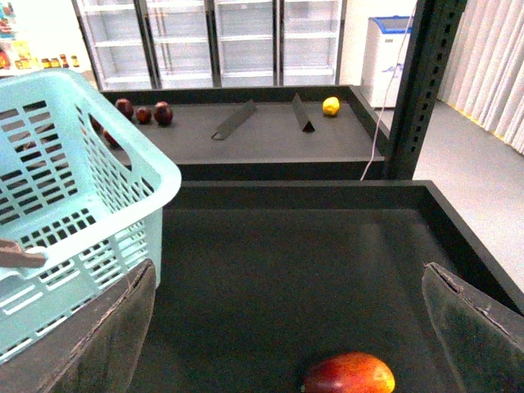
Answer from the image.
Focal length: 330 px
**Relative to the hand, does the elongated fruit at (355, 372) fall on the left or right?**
right

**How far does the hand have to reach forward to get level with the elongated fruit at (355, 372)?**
6.9 in

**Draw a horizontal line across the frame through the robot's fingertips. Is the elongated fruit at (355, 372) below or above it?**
below

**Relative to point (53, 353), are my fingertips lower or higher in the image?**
higher

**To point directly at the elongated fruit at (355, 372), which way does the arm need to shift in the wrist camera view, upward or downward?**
down

